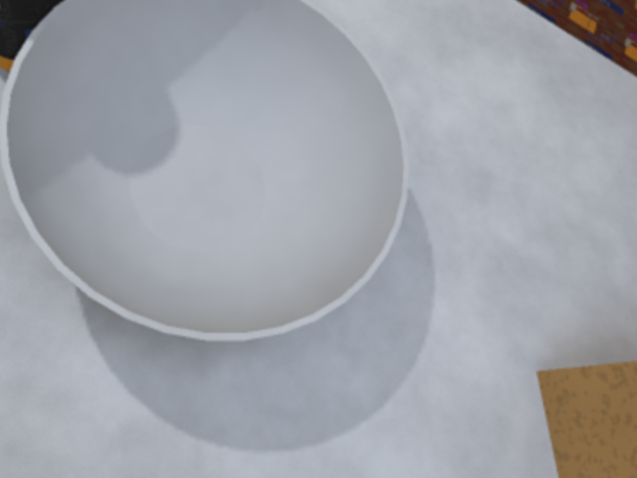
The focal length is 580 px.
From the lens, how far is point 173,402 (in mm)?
294

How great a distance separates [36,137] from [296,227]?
0.475ft

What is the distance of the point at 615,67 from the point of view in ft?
1.608

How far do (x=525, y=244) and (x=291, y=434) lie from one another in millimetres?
206

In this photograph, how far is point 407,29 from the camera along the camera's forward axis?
423mm

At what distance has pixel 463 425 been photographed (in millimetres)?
349

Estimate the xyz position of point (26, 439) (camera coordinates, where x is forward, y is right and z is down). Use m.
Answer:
(0.266, -0.138, 0.095)

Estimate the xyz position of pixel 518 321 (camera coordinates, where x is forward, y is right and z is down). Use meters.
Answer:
(0.384, 0.128, 0.053)

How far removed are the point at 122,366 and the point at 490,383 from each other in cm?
21.9

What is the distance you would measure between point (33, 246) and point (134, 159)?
72 millimetres

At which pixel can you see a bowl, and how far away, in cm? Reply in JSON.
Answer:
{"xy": [204, 151], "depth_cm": 33.5}

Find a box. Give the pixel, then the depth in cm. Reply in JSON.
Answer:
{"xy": [634, 431], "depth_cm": 31.2}

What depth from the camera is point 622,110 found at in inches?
18.81

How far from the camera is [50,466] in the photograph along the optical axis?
0.266 metres

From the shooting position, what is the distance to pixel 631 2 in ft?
5.453

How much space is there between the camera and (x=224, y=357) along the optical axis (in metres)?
0.310
